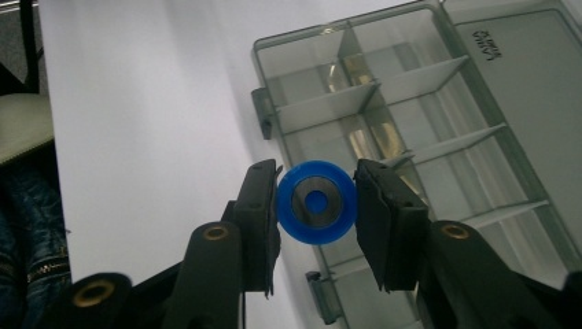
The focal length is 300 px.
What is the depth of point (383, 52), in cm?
23.3
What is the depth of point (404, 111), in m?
0.220
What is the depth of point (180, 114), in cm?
21.6
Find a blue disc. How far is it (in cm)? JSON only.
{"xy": [313, 235], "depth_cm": 8.9}
